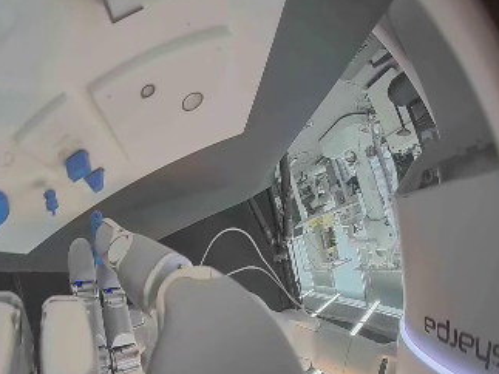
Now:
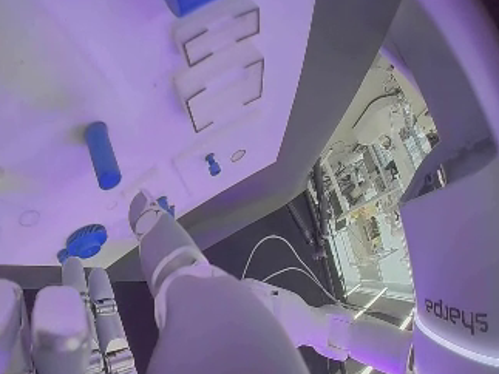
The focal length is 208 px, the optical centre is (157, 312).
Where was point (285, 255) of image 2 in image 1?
[245, 253]
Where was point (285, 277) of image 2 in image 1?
[244, 276]
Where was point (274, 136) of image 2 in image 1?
[245, 89]
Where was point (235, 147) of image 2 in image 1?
[187, 88]
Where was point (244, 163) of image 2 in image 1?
[203, 121]
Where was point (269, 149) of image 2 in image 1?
[237, 109]
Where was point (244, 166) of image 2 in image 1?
[203, 126]
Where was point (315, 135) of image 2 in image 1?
[295, 109]
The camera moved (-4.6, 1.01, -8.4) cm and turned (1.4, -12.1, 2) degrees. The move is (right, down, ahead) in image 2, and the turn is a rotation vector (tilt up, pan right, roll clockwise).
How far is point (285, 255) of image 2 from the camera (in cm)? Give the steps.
Same point in image 1: (245, 253)
Lens distortion: too large to triangulate
Depth ~ 69.1 cm
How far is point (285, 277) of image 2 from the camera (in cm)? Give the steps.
Same point in image 1: (244, 276)
Lens distortion: too large to triangulate
Depth ~ 69.7 cm
